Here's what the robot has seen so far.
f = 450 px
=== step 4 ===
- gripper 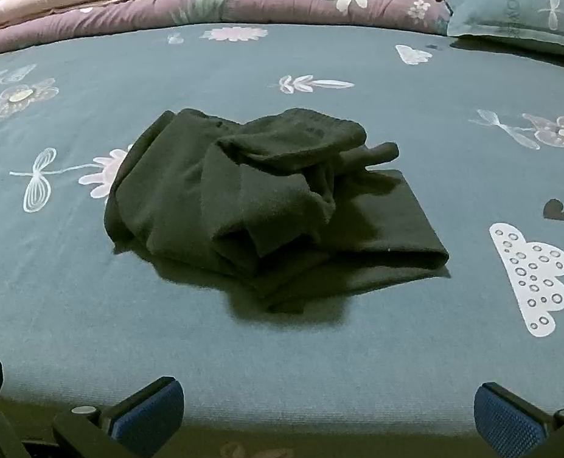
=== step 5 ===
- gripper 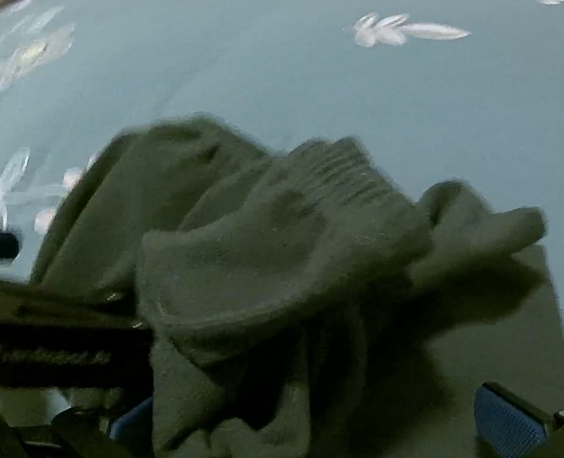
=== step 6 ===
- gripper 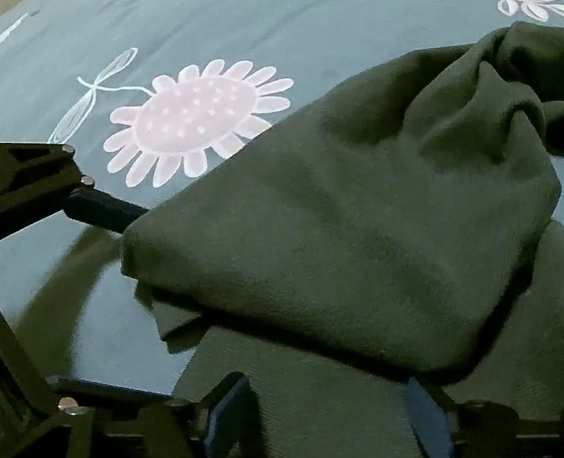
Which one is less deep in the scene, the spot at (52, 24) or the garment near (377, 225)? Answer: the garment near (377, 225)
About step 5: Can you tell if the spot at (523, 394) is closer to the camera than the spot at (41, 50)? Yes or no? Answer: yes
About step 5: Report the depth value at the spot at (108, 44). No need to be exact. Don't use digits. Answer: five hundred seventeen millimetres
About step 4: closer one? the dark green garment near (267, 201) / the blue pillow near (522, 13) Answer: the dark green garment
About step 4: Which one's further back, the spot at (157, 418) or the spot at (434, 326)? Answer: the spot at (434, 326)
